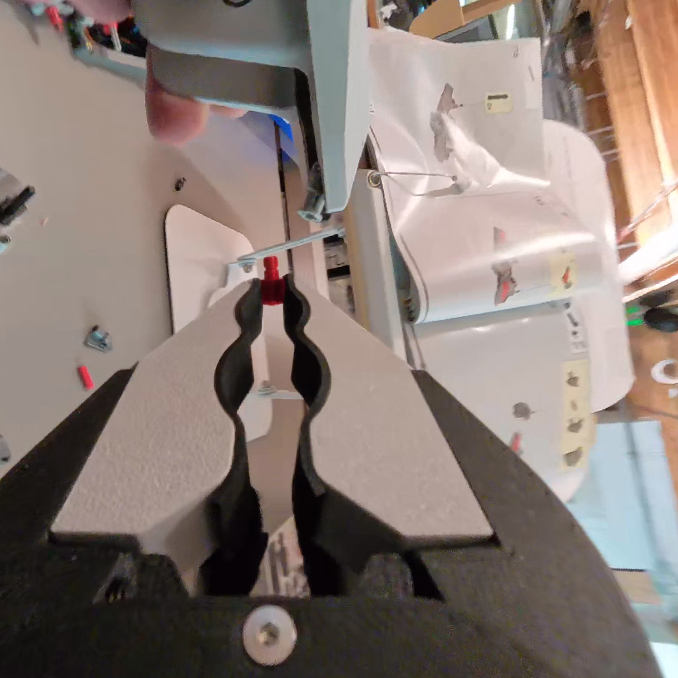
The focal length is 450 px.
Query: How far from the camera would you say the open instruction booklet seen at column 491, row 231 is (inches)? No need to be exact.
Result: Approximately 15 in.
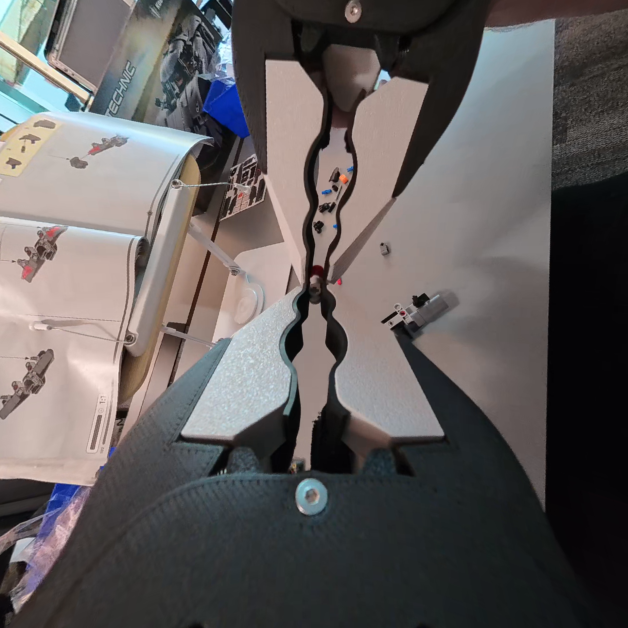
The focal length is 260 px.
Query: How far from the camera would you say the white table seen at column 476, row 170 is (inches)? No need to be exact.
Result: Approximately 11 in.
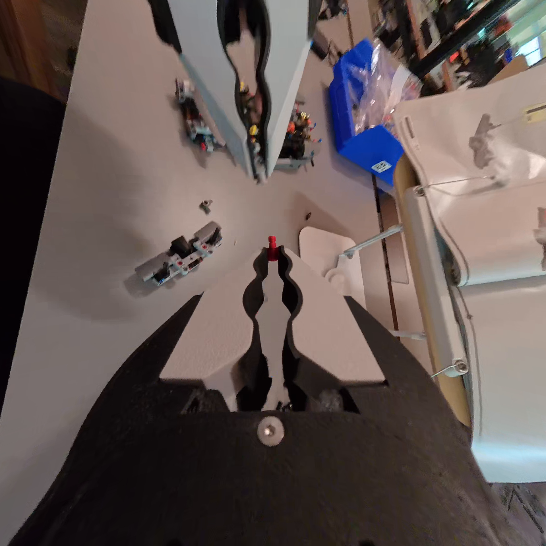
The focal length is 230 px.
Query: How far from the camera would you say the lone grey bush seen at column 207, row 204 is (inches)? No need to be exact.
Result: Approximately 11 in.
